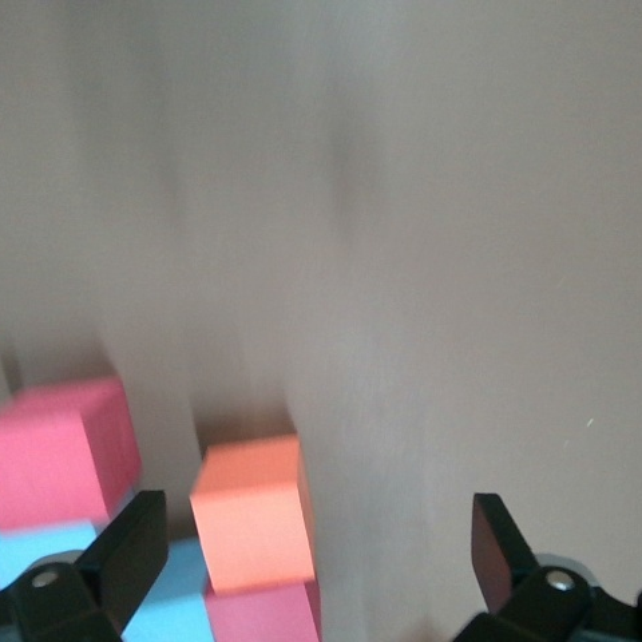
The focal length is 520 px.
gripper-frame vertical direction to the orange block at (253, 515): Down
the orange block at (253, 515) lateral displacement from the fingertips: Left: 1.7 inches
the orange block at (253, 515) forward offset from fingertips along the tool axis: 4.2 inches
